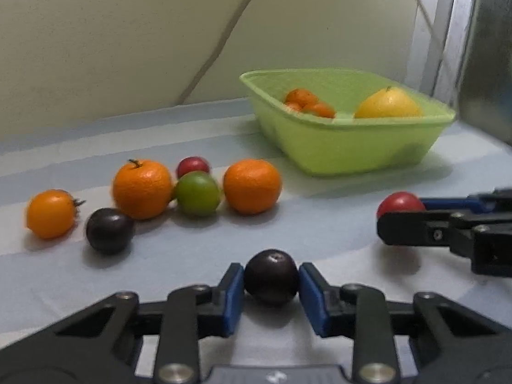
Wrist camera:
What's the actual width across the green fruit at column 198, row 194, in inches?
1.2
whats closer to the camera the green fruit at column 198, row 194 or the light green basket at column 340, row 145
green fruit
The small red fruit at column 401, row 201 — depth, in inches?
7.4
